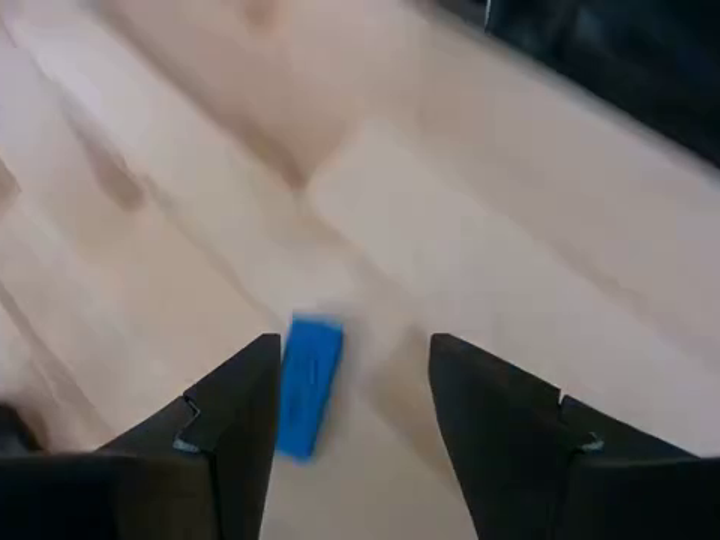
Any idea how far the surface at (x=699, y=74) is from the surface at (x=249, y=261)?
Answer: Straight line: 172 mm.
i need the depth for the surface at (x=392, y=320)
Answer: Estimated at 180 mm.
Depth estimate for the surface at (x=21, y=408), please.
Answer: 203 mm from the camera.
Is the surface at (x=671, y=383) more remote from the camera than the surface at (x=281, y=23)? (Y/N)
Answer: N
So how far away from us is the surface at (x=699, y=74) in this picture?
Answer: 171 mm or so.
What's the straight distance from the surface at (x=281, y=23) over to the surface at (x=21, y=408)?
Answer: Around 210 mm.
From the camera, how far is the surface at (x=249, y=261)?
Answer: It's 197 mm away.
